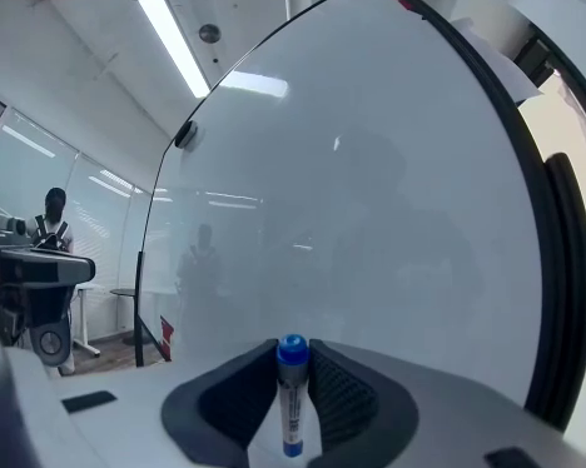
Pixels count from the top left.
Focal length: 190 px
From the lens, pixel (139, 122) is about 88.5 inches away.
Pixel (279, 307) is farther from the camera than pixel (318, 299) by 1.1 inches.
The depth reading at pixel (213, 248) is 12.5 inches.
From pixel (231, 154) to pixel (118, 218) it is 122.4 inches.
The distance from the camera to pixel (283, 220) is 8.7 inches.
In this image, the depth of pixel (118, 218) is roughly 87.6 inches.
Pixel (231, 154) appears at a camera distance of 13.7 inches.
